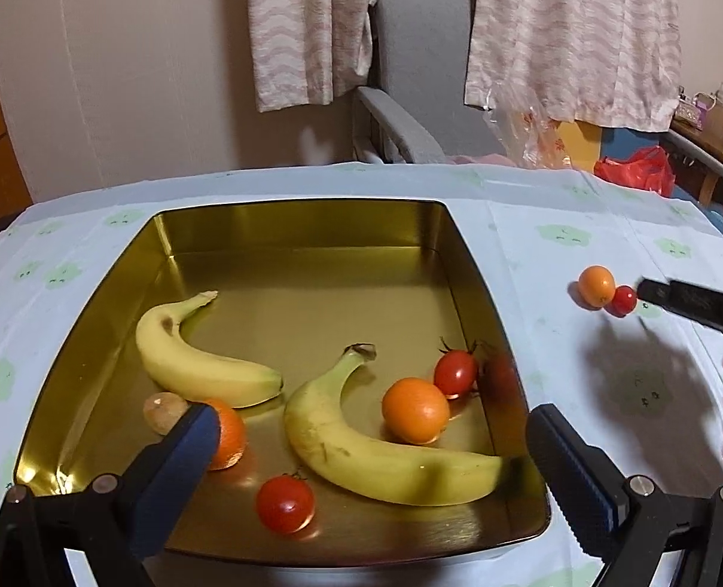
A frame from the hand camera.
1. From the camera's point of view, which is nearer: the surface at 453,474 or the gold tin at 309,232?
the surface at 453,474
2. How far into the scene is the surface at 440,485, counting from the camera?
approx. 15.6 cm
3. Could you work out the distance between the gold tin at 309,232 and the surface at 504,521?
approx. 28.0 cm
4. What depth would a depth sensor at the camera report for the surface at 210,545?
approx. 15.0 cm
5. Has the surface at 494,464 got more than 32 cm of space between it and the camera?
no
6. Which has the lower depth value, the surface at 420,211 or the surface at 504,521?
the surface at 504,521
